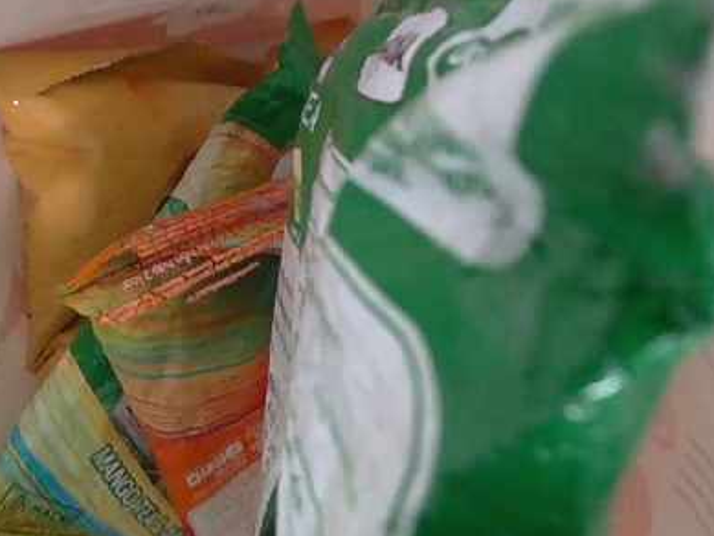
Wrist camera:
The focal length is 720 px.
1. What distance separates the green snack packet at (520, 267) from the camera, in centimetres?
5.7 centimetres
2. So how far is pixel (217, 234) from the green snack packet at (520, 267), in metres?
0.119 metres
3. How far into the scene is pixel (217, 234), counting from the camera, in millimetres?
166 millimetres
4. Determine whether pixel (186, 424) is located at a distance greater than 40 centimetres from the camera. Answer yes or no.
No
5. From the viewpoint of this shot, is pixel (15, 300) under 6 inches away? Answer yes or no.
No
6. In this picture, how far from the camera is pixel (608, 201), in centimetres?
5.6 centimetres
